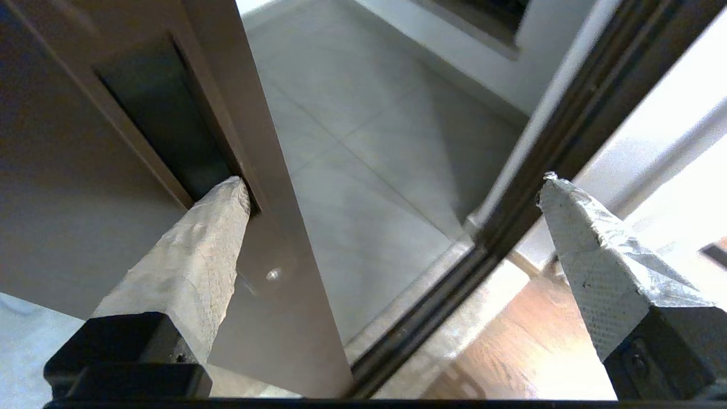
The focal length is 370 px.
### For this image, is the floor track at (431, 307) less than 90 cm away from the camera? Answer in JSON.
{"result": false}

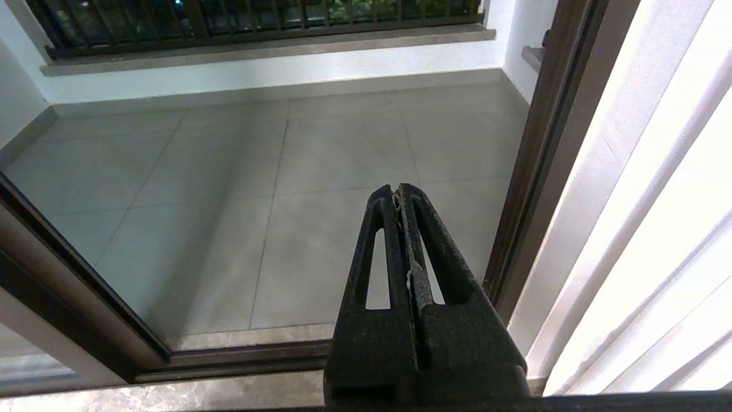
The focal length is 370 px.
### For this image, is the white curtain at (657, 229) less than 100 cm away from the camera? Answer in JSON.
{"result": true}

